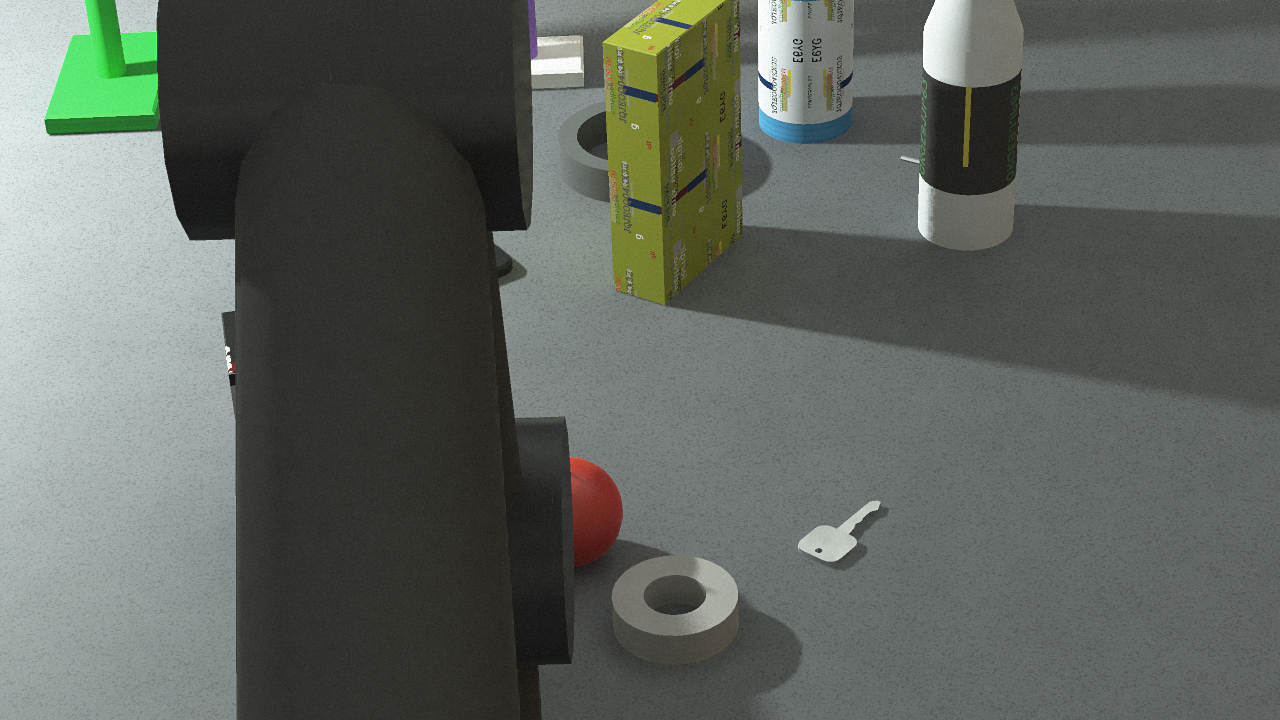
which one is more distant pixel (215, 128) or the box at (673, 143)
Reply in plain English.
the box at (673, 143)

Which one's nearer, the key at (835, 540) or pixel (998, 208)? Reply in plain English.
Looks like the key at (835, 540).

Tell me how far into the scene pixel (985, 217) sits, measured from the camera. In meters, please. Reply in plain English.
1.61 meters from the camera.

